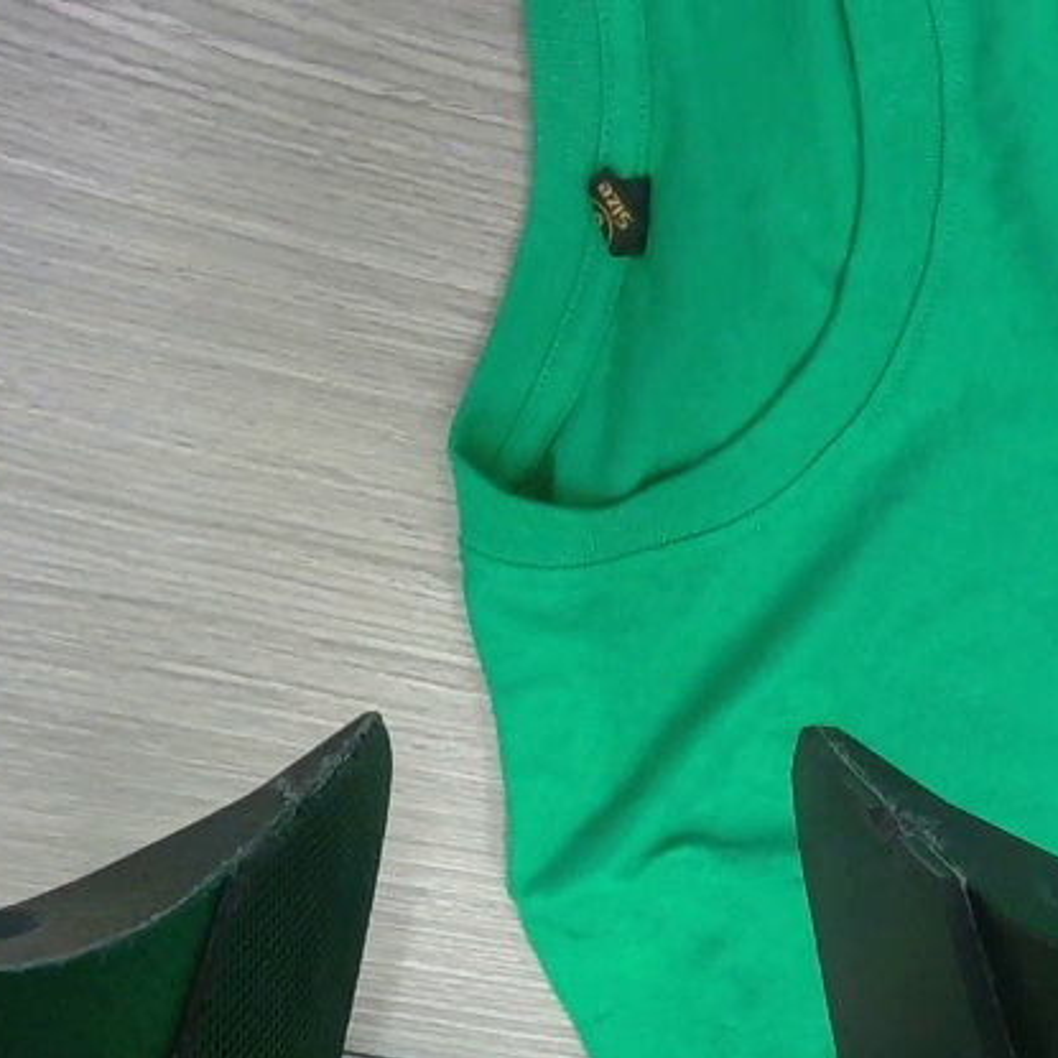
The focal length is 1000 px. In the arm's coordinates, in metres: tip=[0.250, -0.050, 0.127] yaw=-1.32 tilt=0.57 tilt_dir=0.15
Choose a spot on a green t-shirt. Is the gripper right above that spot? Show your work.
Green t-shirt: at (990, 432)
Going straight down, the gripper lands at: (576, 560)
Gap right in the image ≈ 0.105 m
Gap up in the image ≈ 0.030 m
Image right, in the arm's axes = (cos(yaw), sin(yaw)) = (cos(-1.32), sin(-1.32)) = (0.248, -0.969)
Image up, in the arm's axes = (-sin(yaw), cos(yaw)) = (0.969, 0.248)
Move = gap right * image right + gap up * image up = 0.105 * (0.248, -0.969) + 0.030 * (0.969, 0.248) = (0.055, -0.094) m
Goal = tip + move = (0.250, -0.050) + (0.055, -0.094) = (0.305, -0.144) m
Length of the move = sqrt(0.055^2 + (-0.094)^2) = 0.109 m
Lined up (within 0.02 m)? 0.109 >= 0.02, so no
